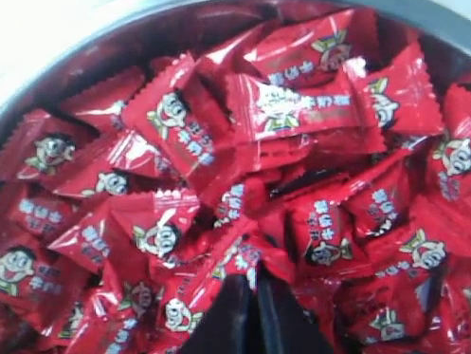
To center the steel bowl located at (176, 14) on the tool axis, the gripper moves 23 mm left and 70 mm up.
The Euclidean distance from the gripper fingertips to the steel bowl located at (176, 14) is 88 mm.
